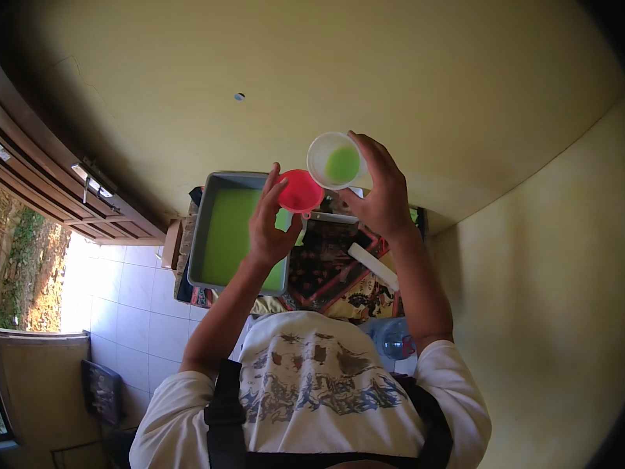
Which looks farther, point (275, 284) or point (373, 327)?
point (373, 327)

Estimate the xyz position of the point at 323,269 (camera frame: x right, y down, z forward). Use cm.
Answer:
(3.8, 12.4, 84.3)

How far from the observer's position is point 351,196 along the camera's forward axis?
0.351 metres

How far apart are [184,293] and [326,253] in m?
0.526

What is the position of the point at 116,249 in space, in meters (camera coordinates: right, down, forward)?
(-1.525, 0.115, 1.418)

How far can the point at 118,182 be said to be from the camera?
0.726m

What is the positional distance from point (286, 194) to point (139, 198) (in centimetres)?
90.5

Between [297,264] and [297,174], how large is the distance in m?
0.489

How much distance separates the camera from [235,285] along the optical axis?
40.5 cm

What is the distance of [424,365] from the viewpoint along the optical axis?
1.031 ft

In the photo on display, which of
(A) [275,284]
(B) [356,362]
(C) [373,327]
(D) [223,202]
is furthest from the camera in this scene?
(C) [373,327]

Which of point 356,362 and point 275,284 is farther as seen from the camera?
point 275,284

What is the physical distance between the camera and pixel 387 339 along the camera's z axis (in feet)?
3.837

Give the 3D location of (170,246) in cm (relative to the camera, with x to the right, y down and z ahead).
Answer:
(-76.1, 6.4, 112.7)

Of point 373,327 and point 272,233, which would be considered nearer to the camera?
point 272,233

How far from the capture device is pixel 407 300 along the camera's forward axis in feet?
1.311

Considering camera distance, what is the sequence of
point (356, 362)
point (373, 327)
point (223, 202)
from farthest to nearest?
point (373, 327) → point (223, 202) → point (356, 362)

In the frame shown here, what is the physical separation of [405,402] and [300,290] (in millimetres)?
616

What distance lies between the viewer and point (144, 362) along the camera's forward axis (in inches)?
45.48

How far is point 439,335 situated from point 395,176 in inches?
12.46

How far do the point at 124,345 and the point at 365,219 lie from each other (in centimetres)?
187.5

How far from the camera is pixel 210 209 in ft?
2.543

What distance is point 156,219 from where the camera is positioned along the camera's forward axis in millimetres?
1079
